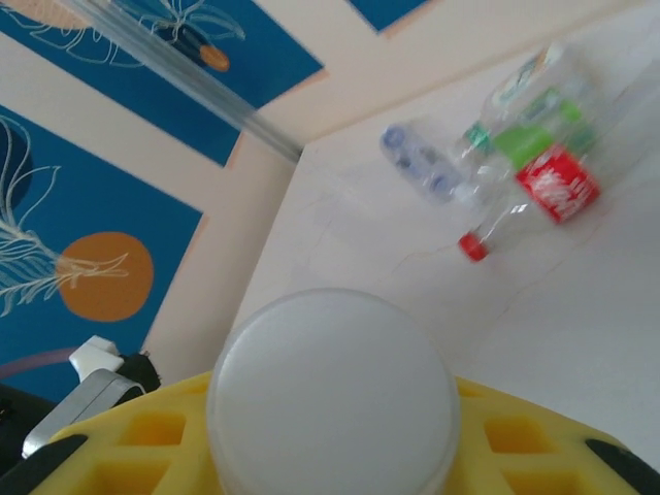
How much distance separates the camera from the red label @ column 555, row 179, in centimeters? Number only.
34.8
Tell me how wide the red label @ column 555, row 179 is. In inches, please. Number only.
2.3
